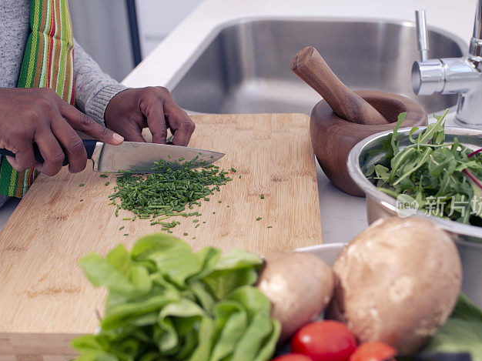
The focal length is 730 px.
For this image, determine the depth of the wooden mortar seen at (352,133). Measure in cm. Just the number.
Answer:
81.6
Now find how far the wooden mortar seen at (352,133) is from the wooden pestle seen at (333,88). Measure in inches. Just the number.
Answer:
2.2
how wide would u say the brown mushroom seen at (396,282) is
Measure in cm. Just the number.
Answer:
10.1
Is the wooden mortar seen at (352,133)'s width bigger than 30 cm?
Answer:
No.
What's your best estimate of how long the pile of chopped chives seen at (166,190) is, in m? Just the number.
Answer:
0.144
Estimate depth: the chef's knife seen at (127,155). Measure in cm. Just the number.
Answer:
90.0
